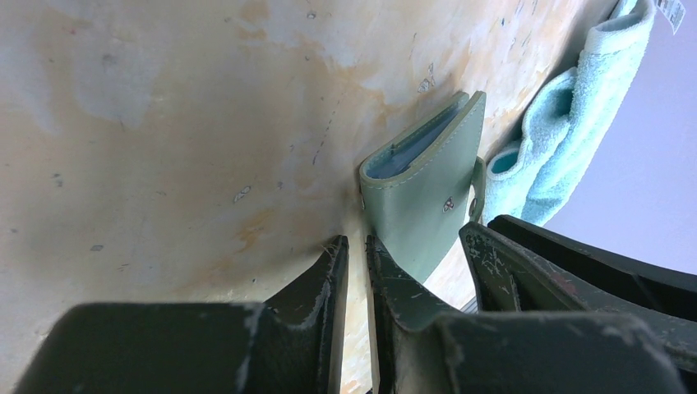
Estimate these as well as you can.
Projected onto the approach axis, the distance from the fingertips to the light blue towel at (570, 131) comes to 15.0 centimetres.
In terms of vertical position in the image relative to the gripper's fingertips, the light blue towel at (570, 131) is further up.
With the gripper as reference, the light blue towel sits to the right.
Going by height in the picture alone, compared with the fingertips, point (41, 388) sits lower.
